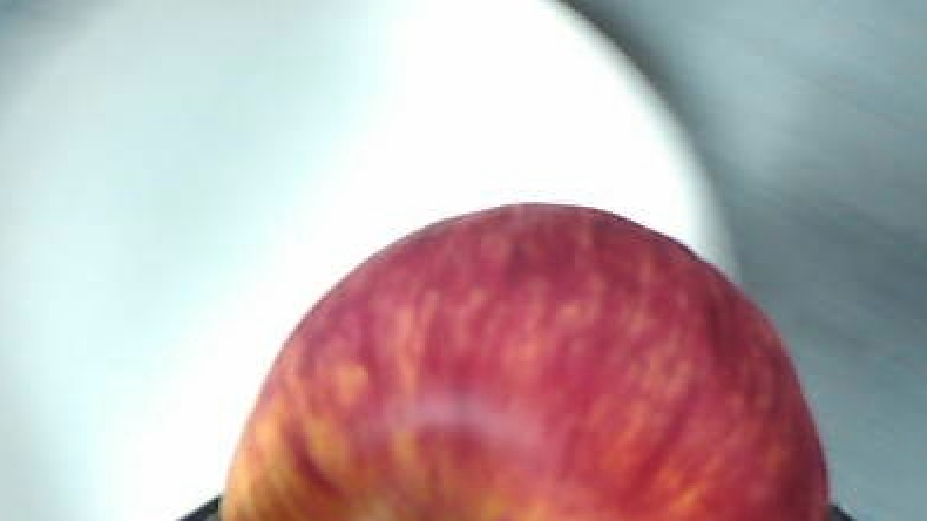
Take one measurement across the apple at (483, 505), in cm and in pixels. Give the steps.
Physical size ≈ 6.4 cm
Endpoints: (224, 497), (827, 516)
Size in the image = √((827 - 224)² + (516 - 497)²) = 603 px
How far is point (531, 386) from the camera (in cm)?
9.9
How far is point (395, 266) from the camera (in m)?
0.111
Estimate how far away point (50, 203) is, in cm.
28.6
